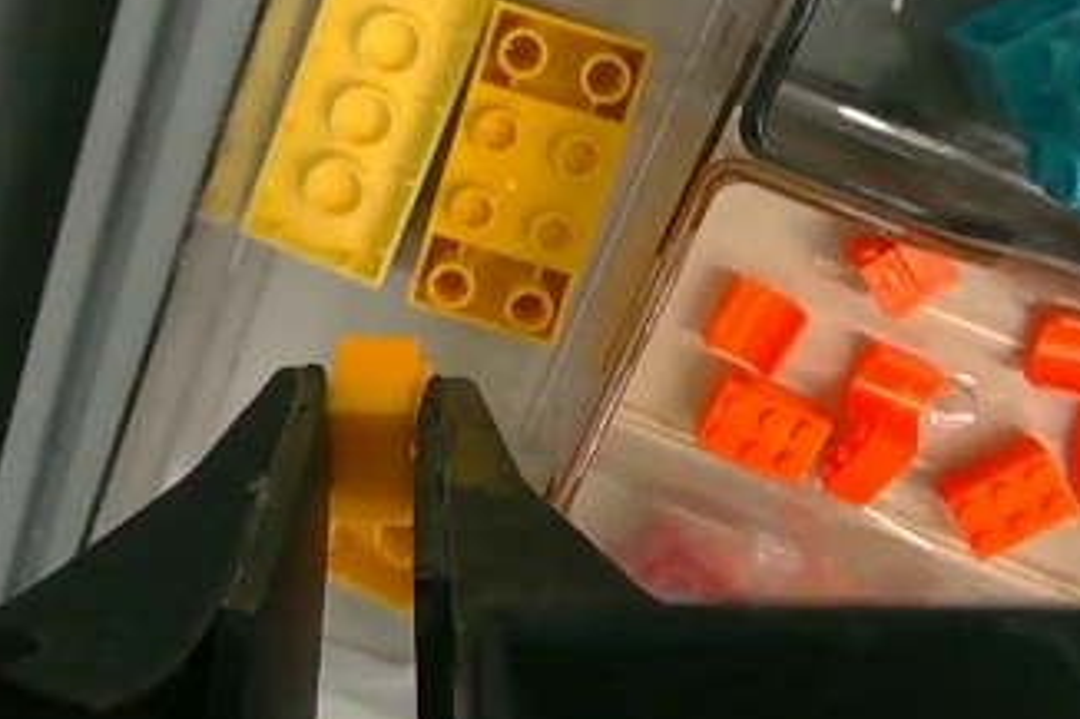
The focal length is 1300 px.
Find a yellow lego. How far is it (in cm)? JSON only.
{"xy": [558, 87], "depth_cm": 24.8}
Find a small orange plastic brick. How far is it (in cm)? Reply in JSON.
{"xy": [1005, 495], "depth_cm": 26.5}
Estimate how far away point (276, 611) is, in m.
0.094
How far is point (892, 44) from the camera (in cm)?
25.4
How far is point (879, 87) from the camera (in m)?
0.257
